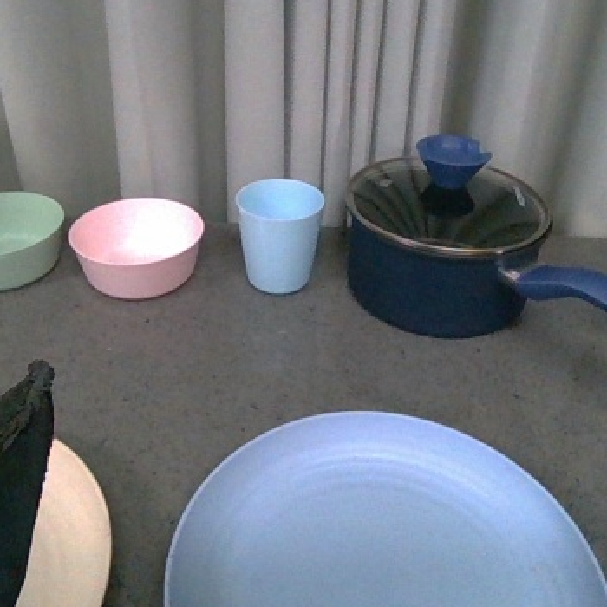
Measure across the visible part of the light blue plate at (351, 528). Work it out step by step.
Real size ≈ 21.8 cm
Edges: (176, 530), (578, 530)
Size in the image = 578 - 176 = 402 px
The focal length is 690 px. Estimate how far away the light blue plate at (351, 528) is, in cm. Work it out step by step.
Depth = focal length · real size / size in the image = 690 · 21.8 / 402 = 37.4 cm
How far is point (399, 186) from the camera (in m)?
0.596
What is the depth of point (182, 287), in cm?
60.9
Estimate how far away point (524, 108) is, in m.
0.639
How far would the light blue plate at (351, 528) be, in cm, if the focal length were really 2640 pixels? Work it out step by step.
Depth = focal length · real size / size in the image = 2640 · 21.8 / 402 = 143.2 cm
